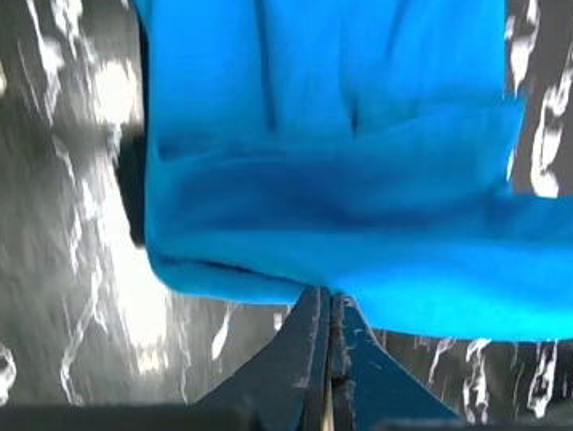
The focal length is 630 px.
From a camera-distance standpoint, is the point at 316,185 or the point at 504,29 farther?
the point at 504,29

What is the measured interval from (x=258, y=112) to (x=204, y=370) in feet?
0.43

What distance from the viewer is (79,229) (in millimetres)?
276

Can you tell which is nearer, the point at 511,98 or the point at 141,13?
the point at 141,13

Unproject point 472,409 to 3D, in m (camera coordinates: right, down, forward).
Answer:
(0.126, 0.131, 0.411)

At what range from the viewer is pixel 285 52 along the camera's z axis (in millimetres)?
285

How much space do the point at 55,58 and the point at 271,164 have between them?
0.10 metres

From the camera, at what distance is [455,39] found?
32.3 centimetres

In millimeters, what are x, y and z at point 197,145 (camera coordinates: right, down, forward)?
(-39, -31, 282)

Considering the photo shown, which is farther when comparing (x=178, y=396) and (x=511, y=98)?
(x=511, y=98)

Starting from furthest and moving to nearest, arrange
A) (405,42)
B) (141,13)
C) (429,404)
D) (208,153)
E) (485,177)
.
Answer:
1. (485,177)
2. (405,42)
3. (208,153)
4. (141,13)
5. (429,404)

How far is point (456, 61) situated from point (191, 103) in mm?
145

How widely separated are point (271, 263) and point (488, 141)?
15.3 cm

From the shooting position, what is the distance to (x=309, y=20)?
0.29 metres

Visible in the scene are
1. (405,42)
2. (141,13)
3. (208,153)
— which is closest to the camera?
(141,13)

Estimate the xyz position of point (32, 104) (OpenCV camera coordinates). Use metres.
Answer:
(-0.100, -0.044, 0.257)

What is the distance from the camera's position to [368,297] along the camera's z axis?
0.766 feet

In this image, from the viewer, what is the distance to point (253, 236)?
270 mm

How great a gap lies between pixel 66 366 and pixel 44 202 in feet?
0.25

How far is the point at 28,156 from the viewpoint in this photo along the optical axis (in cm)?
26.0

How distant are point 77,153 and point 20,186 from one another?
2.6 centimetres

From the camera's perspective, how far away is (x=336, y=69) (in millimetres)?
300

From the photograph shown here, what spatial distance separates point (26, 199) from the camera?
26.5 cm
